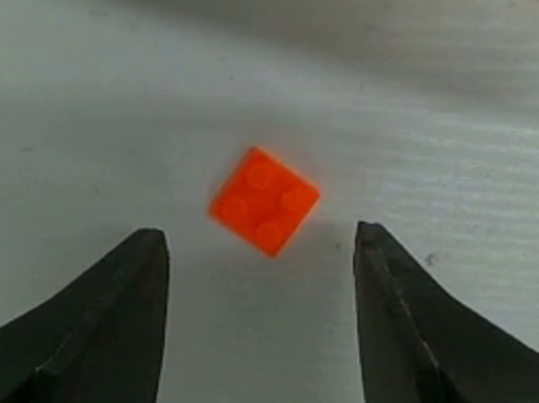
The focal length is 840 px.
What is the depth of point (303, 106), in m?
0.161
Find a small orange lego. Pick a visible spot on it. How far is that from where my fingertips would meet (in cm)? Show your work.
Where the fingertips would meet: pixel (260, 245), depth ~ 14.9 cm
Small orange lego: pixel (265, 203), depth ~ 16.3 cm
Forward = object depth - fingertip depth = 16.3 - 14.9 = 1.4 cm
Right of the fingertips ~ 0.0 cm
Down from the fingertips ~ -0.6 cm
Straight-line distance = sqrt(forward**2 + right**2 + down**2) = sqrt(1.4**2 + 0.0**2 + (-0.6)**2) = 1.5 cm
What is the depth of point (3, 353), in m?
0.090
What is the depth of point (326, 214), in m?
0.163
